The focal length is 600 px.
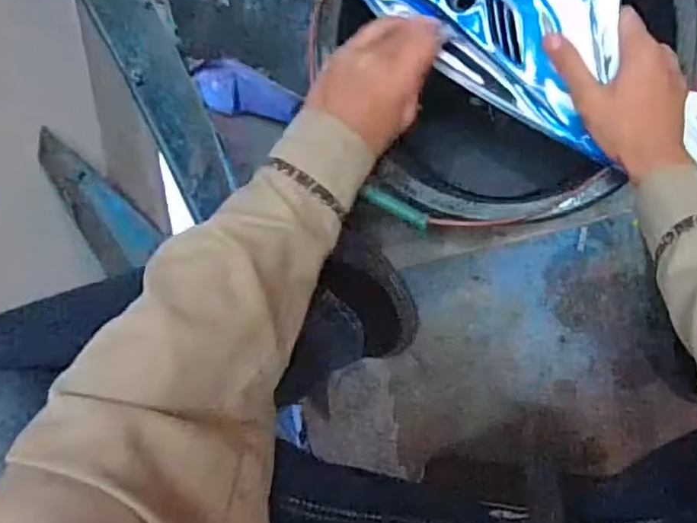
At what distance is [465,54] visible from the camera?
0.506m

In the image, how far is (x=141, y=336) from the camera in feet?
1.255

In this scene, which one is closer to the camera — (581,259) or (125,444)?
(125,444)

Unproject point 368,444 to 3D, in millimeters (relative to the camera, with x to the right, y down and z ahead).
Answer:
(32, 256, 844)

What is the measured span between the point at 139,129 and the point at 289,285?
16.86 inches

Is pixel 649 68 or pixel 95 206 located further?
pixel 95 206

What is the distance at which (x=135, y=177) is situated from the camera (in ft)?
2.645

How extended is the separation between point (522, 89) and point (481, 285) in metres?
0.352

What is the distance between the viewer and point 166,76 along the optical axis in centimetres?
73.2

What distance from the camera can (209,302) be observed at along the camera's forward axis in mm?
402

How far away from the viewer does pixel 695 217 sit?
0.381m

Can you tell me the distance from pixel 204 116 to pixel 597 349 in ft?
1.850

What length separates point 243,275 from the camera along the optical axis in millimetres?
422

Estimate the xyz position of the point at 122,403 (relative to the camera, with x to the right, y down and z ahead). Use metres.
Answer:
(-0.122, 0.080, 0.362)

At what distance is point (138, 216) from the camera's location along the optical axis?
2.562 feet

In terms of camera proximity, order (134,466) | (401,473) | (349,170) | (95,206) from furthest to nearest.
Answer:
(401,473)
(95,206)
(349,170)
(134,466)

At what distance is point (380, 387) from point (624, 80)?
1.758 feet

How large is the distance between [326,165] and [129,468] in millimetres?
239

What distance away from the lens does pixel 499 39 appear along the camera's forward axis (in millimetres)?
491

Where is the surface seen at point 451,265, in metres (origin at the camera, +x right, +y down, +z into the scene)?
(0.141, 0.005, 0.795)

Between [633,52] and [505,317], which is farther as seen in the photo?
[505,317]

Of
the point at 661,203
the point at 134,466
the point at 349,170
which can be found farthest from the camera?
the point at 349,170

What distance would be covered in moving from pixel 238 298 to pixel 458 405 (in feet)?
1.593
